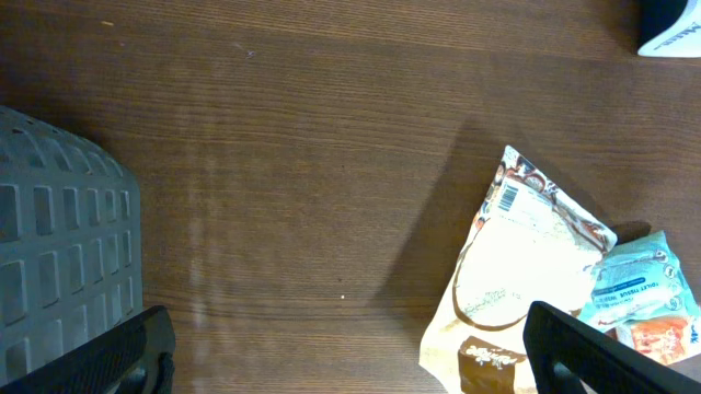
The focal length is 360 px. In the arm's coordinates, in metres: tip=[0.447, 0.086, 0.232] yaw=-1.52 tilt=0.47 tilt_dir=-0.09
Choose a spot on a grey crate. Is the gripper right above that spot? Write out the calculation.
Grey crate: pixel (69, 192)
Spot straight below the gripper: (333, 234)
Error right in the image ≈ -0.162 m
Error up in the image ≈ 0.036 m
Image right, in the arm's axes = (cos(yaw), sin(yaw)) = (cos(-1.52), sin(-1.52)) = (0.051, -0.999)
Image up, in the arm's axes = (-sin(yaw), cos(yaw)) = (0.999, 0.051)
Move = error right * image right + error up * image up = -0.162 * (0.051, -0.999) + 0.036 * (0.999, 0.051) = (0.028, 0.164) m
New position = tip + move = (0.447, 0.086) + (0.028, 0.164) = (0.475, 0.250) m
Distance to move = sqrt(0.028^2 + 0.164^2) = 0.166 m
Lined up (within 0.02 m)? 0.166 >= 0.02, so no
